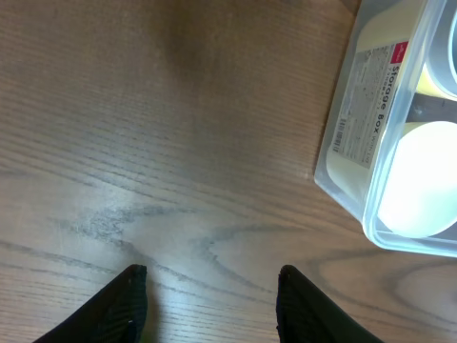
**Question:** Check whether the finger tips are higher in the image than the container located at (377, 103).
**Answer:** No.

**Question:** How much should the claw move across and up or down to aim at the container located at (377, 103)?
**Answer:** Go 11.1 centimetres right and 2.6 centimetres up.

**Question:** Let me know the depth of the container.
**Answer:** 19.8 centimetres or so.

